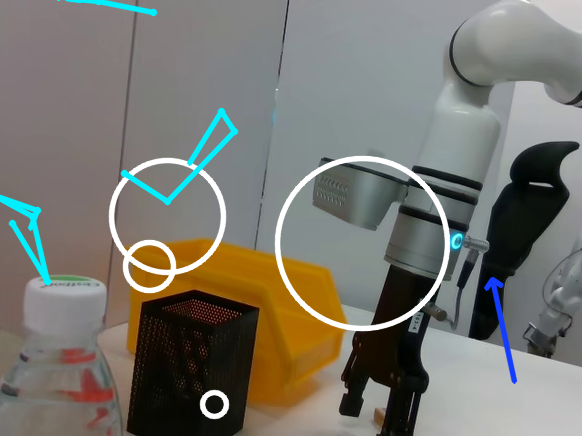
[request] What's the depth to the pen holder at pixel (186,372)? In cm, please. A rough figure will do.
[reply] about 43 cm
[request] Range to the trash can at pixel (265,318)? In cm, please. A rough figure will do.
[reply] about 52 cm
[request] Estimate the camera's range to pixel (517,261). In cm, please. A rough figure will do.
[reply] about 227 cm
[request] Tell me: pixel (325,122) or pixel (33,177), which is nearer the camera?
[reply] pixel (33,177)
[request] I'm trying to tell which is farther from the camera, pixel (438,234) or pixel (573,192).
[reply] pixel (573,192)
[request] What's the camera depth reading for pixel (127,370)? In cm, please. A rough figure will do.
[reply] about 58 cm
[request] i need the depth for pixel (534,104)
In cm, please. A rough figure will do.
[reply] about 241 cm
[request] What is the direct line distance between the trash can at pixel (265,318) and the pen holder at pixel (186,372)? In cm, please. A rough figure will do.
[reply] about 11 cm
